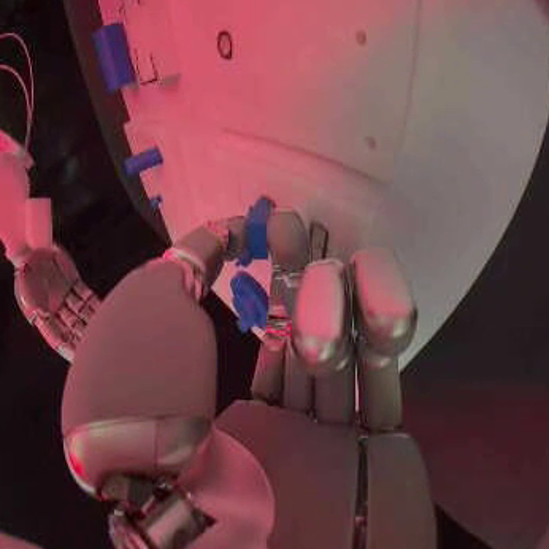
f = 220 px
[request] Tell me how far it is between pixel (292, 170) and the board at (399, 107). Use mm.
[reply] 59 mm
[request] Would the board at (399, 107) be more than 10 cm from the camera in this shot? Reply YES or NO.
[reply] NO
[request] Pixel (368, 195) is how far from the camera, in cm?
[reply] 9.2 cm
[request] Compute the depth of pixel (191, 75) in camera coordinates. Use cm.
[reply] 12.1 cm
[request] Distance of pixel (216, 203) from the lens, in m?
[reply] 0.172 m
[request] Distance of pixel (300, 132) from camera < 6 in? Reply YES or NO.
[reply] YES
